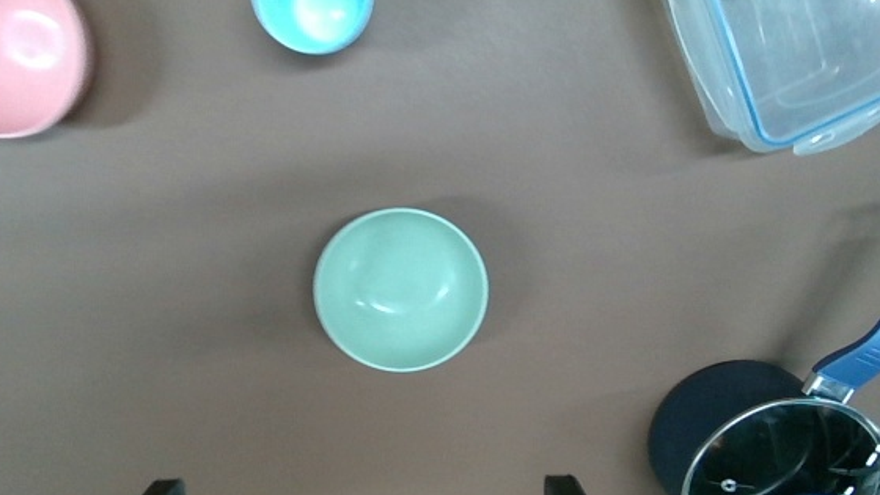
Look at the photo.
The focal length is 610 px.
Input: Could you tell me whether the green bowl would fit into a gap 9 centimeters wide? True or false?
Output: false
Input: what depth is the green bowl at
Give it in cm. Leave out the unit.
Output: 52.6
